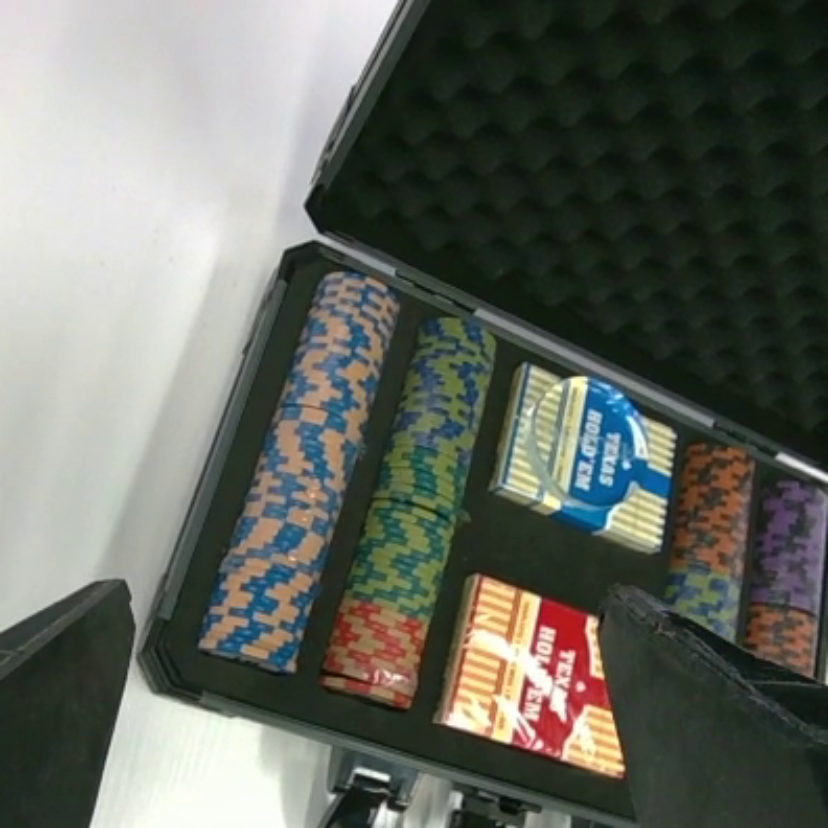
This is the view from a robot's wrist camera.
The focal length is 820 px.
Is the case at 732,210 left or right of the robot hand? Tell me briefly. -> Easy: right.
Tell me how much farther the gripper must advance to line up with the case at 732,210. Tell me briefly. -> About 22.7 cm, forward only.
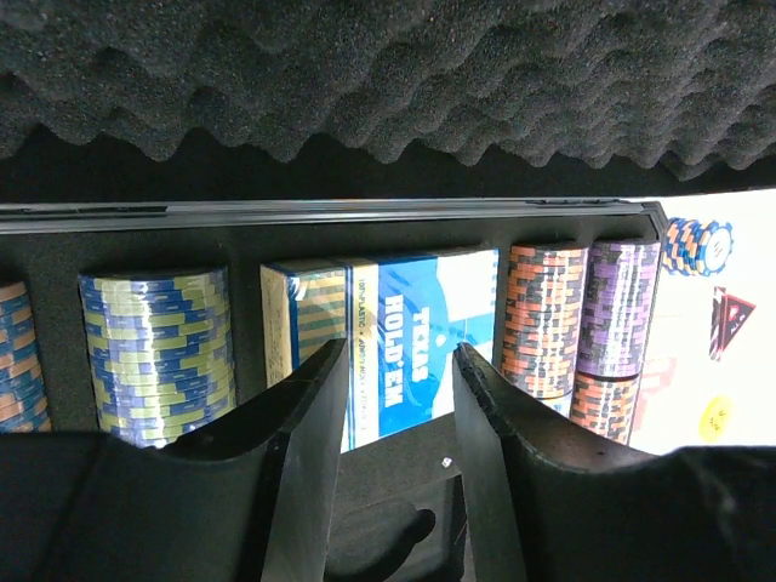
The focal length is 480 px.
Is the red triangle at 736,309 left or right of the robot hand? Tell me briefly. -> Easy: right.
Tell me how much farther the gripper must advance to line up with the red triangle at 736,309. Tell me briefly. -> About 16.7 cm, forward only.
